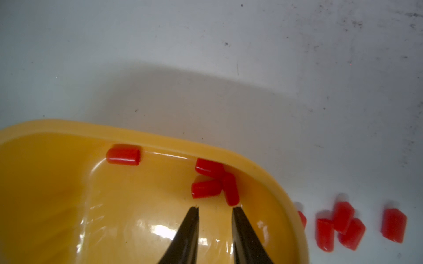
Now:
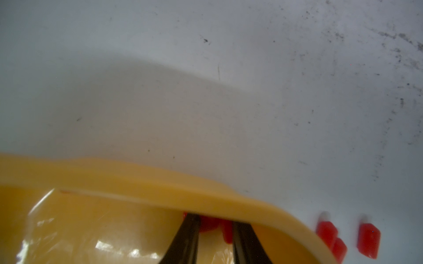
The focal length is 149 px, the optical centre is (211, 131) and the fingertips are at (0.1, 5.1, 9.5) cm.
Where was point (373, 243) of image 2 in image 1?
[399, 228]
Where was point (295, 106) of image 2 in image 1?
[309, 94]
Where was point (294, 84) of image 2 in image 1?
[308, 74]
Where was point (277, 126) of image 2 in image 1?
[292, 113]
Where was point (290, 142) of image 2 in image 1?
[304, 127]
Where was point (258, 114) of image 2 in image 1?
[273, 103]
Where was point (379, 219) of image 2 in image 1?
[409, 206]
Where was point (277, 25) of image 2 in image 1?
[290, 22]
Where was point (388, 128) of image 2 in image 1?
[419, 112]
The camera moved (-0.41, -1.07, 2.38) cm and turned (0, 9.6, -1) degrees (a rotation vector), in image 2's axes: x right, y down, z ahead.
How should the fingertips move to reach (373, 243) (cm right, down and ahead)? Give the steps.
Match in image 1: (399, 228)
Lens distortion: small
Corrected for the turn = (399, 228) rotated by (0, -9.6, 1) degrees = (344, 215)
Disparity in x = 344 - 373 = -29 px
Pixels from centre = 344 - 211 = 133 px
Depth = (focal length * move right - pixels from centre * move ahead) / disparity = (149 * (-0.41) - 133 * 2.38) / (-29) = (-61.09 - 316.54) / (-29) = -377.63 / (-29) = 13.0 cm
Right of the camera: about 14.2 cm
Down from the camera: about 9.2 cm
Offset = (right, down, depth) - fingertips = (14.2, 9.2, 13.0) - (0.1, 5.1, 9.5) = (14.1, 4.1, 3.5) cm
Between the fingers? no
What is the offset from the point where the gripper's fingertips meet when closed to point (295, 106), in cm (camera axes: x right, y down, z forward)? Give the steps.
Match in image 1: (309, 94)
Lens distortion: small
Corrected for the turn = (309, 94) rotated by (0, -9.6, 1) degrees = (277, 99)
Disparity in x = 277 - 295 = -18 px
Pixels from centre = 277 - 211 = 66 px
Depth = (focal length * move right - pixels from centre * move ahead) / disparity = (149 * (-0.41) - 66 * 2.38) / (-18) = (-61.09 - 157.08) / (-18) = -218.17 / (-18) = 12.1 cm
Right of the camera = (x - centre x) * depth / focal length = (295 - 211) * 12.1 / 149 = 6.8 cm
Down from the camera = (y - centre y) * depth / focal length = (106 - 131) * 12.1 / 149 = -2.0 cm
Offset = (right, down, depth) - fingertips = (6.8, -2.0, 12.1) - (0.1, 5.1, 9.5) = (6.7, -7.1, 2.6) cm
Between the fingers? no
